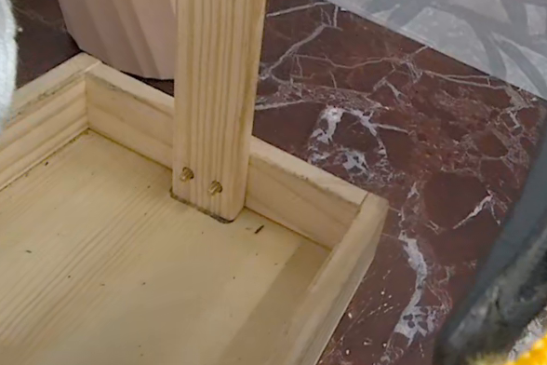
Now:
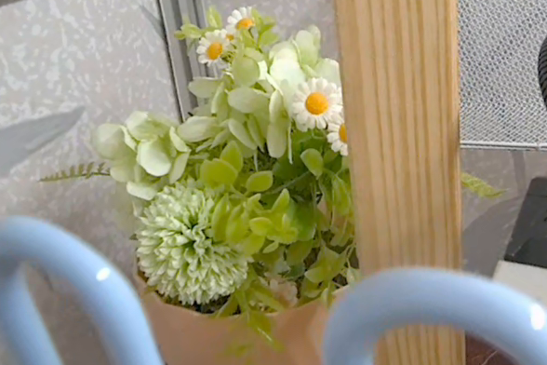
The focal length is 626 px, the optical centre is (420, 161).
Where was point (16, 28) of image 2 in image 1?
out of view
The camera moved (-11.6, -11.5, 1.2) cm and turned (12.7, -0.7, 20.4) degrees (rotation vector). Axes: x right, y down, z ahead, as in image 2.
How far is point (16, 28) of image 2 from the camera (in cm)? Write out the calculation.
In image 1: out of view, so can't triangulate
Estimated depth ~ 48.5 cm
